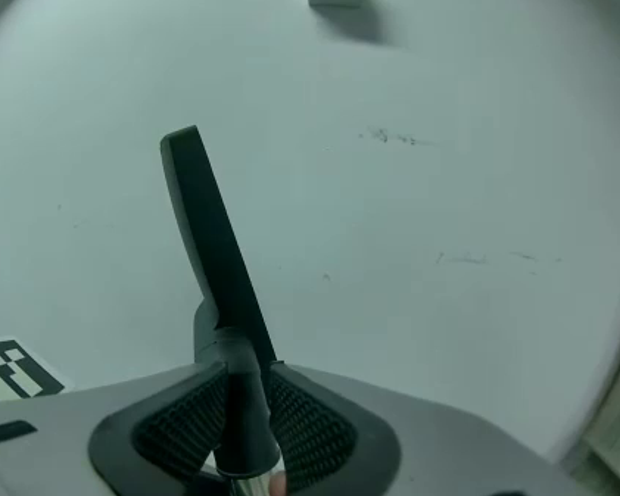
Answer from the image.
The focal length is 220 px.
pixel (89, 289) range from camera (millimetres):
263
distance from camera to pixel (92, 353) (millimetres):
268
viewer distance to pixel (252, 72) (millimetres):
256
